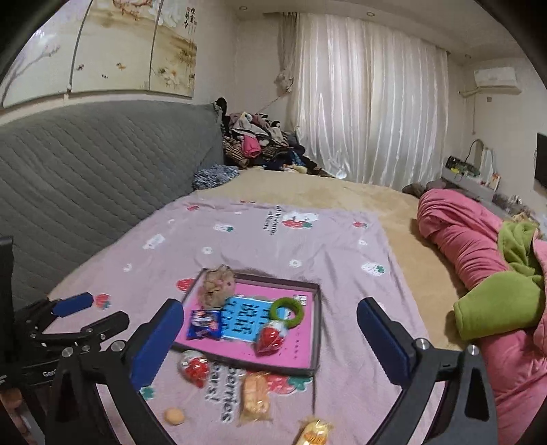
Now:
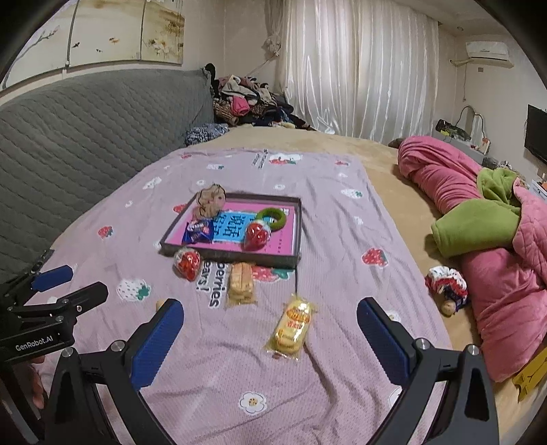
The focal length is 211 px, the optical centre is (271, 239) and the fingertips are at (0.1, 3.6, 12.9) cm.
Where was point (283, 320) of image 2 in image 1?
[299, 442]
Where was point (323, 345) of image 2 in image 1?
out of view
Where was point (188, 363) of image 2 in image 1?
out of view
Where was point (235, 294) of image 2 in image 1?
[249, 414]
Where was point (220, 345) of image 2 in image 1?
out of view
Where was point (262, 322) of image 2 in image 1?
[277, 440]
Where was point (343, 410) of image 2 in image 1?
out of view
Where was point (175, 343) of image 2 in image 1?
out of view
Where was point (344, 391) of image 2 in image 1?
out of view
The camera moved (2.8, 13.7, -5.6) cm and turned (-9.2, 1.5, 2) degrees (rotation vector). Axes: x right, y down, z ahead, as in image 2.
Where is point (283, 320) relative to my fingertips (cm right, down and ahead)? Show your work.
Same point in image 1: (299, 442)
Lens distortion: too large to triangulate
Depth by eye ≈ 29.1 cm
Right of the camera ≈ 1.7 cm
Down from the camera ≈ 11.8 cm
Offset = (right, down, depth) - fingertips = (1.7, 11.8, 29.1) - (0.1, 3.6, 12.9) = (1.6, 8.2, 16.2) cm
Between the fingers? no
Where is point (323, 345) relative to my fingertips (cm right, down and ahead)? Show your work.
Same point in image 1: out of view, so can't triangulate
Depth by eye ≈ 27.7 cm
Right of the camera ≈ 7.6 cm
Down from the camera ≈ 15.7 cm
Offset = (right, down, depth) - fingertips = (7.6, 15.7, 27.7) - (0.1, 3.6, 12.9) = (7.5, 12.1, 14.8) cm
Between the fingers? no
